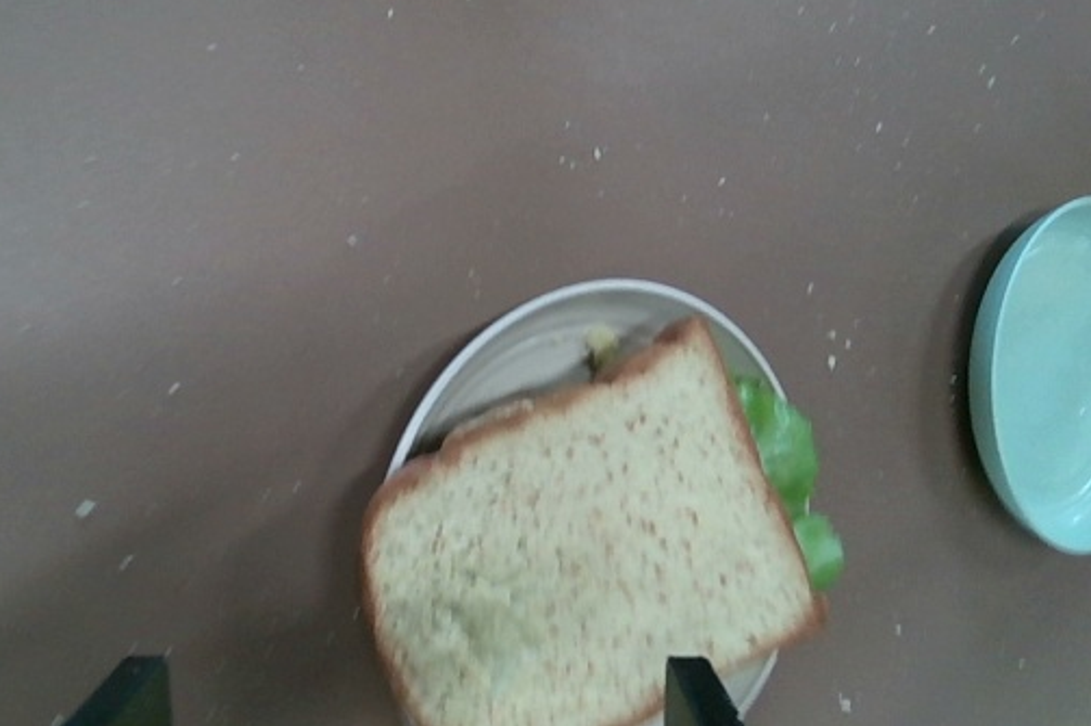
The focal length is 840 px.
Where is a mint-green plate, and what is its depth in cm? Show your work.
Position in the image: (1066, 336)
Opposite edges: (1064, 204), (1064, 551)
Size in the image = 551 - 204 = 347 px
Physical size: about 19.0 cm
Depth = focal length * physical size / size in the image = 840 * 19.0 / 347 = 46.0 cm
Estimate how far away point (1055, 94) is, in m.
0.485
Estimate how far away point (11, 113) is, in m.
0.241
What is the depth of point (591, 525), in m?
0.273
